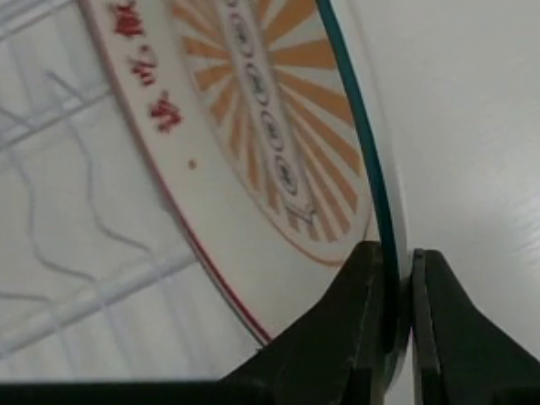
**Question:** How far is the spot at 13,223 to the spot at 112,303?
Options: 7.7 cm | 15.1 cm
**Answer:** 7.7 cm

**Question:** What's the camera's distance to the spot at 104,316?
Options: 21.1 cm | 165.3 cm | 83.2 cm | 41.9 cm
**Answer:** 41.9 cm

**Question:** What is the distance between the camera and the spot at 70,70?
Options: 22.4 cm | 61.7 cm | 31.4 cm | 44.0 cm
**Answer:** 44.0 cm

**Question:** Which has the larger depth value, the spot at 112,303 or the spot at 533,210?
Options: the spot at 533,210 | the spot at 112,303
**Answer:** the spot at 112,303

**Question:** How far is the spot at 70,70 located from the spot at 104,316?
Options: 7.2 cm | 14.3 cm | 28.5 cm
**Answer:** 14.3 cm

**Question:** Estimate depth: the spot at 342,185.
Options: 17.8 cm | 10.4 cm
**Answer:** 17.8 cm

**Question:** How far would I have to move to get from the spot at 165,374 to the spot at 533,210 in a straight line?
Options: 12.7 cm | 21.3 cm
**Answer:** 21.3 cm

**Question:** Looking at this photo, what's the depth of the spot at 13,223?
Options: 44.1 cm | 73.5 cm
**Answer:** 44.1 cm

